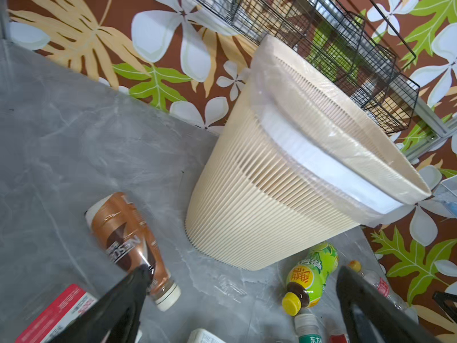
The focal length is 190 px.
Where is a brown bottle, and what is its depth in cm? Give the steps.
Position in the image: (119, 227)
Edges: (100, 200), (171, 305)
Span in the image = √((171 - 100)² + (305 - 200)²) = 127 px
Real span ≈ 16.0 cm
Distance = focal length × real span / span in the image = 190 × 16.0 / 127 = 23.9 cm
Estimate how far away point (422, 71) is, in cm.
53.3
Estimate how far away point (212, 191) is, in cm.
27.7
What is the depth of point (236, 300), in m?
0.331
